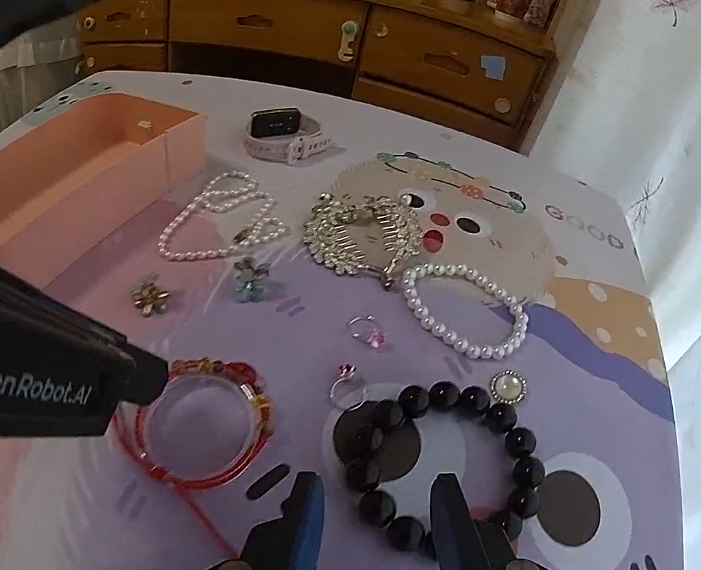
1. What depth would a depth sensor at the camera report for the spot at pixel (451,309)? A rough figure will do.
259 mm.
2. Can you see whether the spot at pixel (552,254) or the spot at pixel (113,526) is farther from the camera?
The spot at pixel (552,254).
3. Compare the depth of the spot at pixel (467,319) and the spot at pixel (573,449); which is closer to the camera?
The spot at pixel (573,449).
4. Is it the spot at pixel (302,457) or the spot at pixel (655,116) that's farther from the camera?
The spot at pixel (655,116).
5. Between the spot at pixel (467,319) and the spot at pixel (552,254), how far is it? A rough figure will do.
118 mm.
